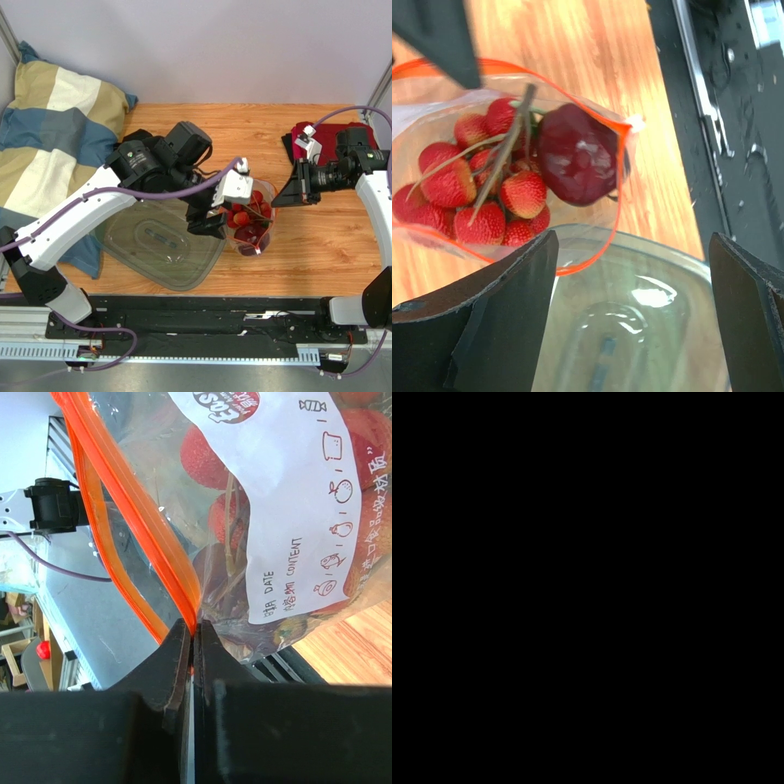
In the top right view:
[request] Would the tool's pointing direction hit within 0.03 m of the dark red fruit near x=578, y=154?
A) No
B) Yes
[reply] A) No
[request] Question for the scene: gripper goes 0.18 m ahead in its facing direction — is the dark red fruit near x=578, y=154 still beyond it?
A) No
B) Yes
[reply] A) No
